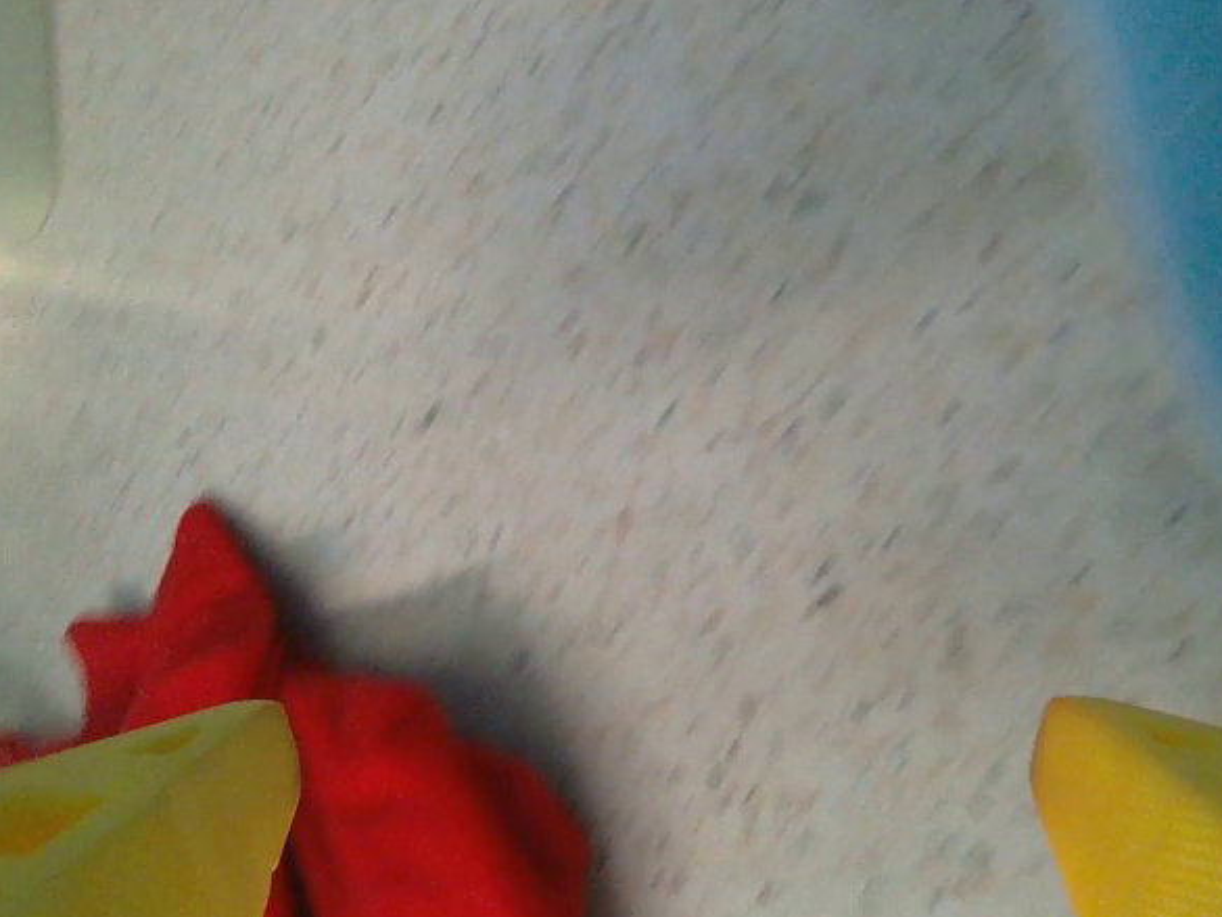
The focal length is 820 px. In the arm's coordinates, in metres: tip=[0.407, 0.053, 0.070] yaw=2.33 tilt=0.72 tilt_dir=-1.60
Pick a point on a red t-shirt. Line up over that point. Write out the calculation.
Red t-shirt: at (387, 817)
Where the gripper would land: (836, 644)
Offset right in the picture ~ -0.080 m
Offset up in the picture ~ -0.037 m
Picture right, in the arm's axes = (cos(yaw), sin(yaw)) = (cos(2.33), sin(2.33)) = (-0.688, 0.725)
Picture up, in the arm's axes = (-sin(yaw), cos(yaw)) = (-0.725, -0.688)
Move = offset right * picture right + offset up * picture up = -0.080 * (-0.688, 0.725) + (-0.037) * (-0.725, -0.688) = (0.082, -0.033) m
Goal = tip + move = (0.407, 0.053) + (0.082, -0.033) = (0.489, 0.020) m
Distance to move = sqrt(0.082**2 + (-0.033)**2) = 0.088 m
Lined up to begin with (within 0.02 m)? 0.088 >= 0.02, so no
